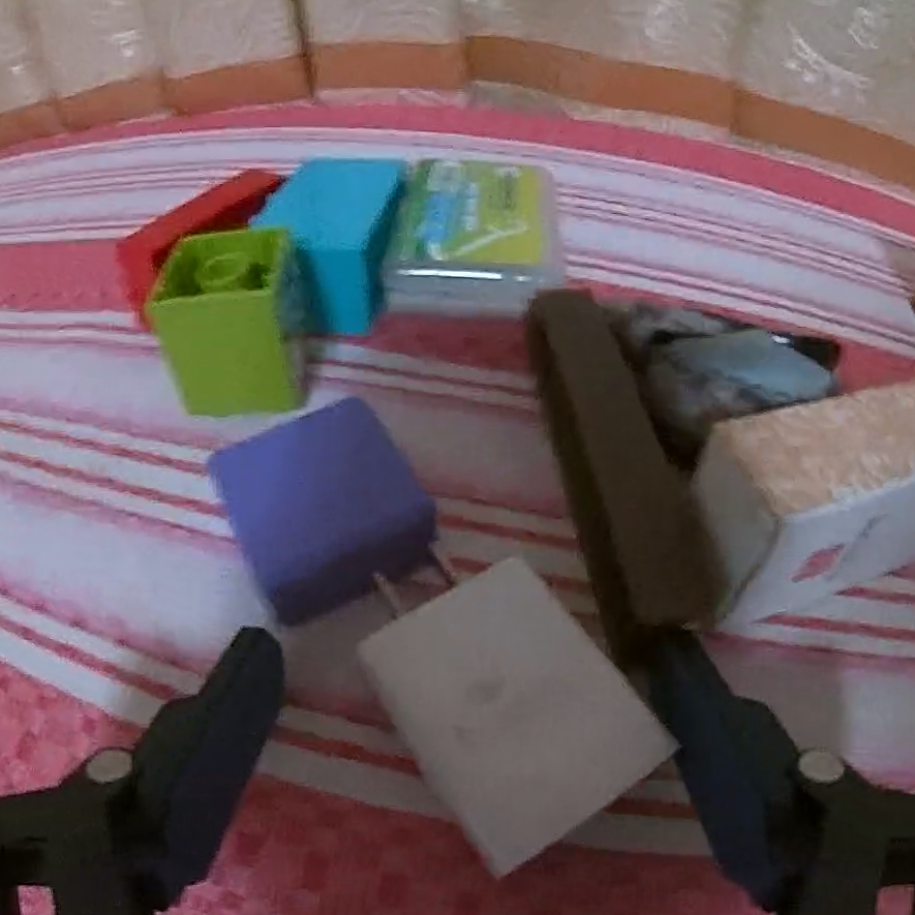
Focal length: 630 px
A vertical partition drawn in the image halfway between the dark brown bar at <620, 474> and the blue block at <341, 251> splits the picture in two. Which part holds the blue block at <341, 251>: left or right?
Left
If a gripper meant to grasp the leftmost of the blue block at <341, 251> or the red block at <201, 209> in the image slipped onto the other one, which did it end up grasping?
The blue block
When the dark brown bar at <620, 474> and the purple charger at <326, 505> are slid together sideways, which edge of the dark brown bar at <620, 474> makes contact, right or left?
Left
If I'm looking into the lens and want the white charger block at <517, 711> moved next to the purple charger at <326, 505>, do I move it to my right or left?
Right
